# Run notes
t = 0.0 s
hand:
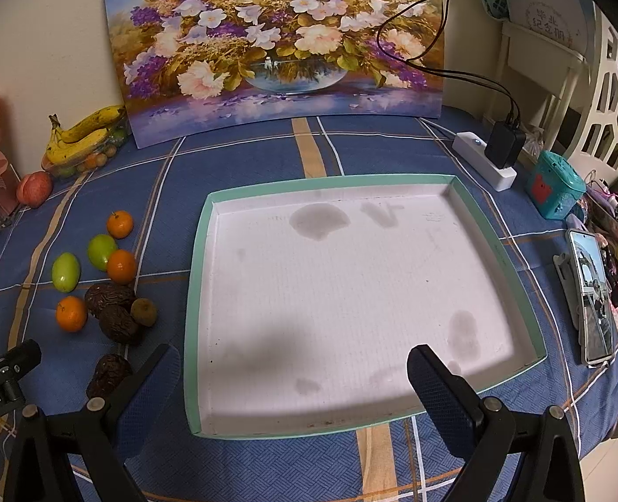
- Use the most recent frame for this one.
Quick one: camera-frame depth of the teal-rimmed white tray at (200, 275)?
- 216 millimetres
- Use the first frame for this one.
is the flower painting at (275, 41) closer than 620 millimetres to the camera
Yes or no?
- yes
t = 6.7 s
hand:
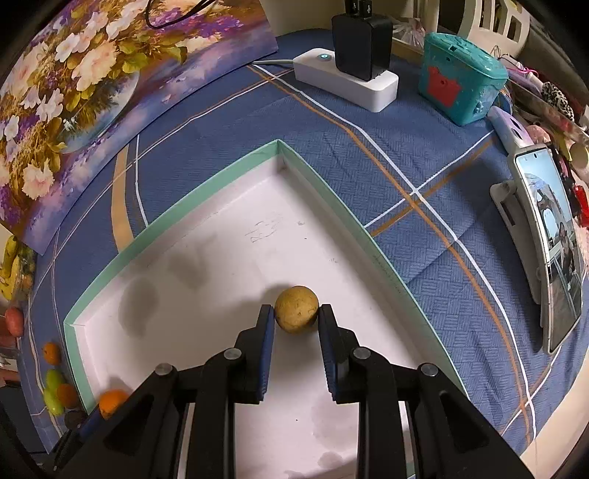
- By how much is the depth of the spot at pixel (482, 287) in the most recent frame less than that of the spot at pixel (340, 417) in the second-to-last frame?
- 49 millimetres
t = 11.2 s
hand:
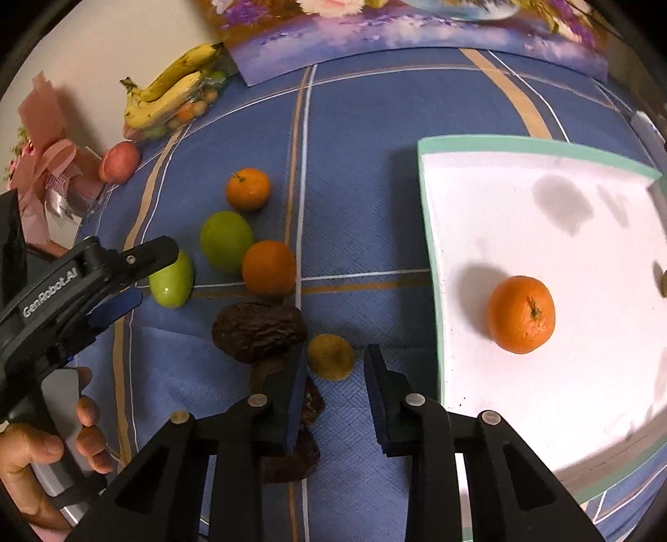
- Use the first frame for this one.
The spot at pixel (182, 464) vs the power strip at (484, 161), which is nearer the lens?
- the spot at pixel (182, 464)
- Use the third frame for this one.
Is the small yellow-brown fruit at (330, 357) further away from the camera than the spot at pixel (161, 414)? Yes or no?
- no
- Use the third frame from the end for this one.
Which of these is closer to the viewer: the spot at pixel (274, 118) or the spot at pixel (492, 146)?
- the spot at pixel (492, 146)
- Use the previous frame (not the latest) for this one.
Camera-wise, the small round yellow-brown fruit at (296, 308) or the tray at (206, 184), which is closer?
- the small round yellow-brown fruit
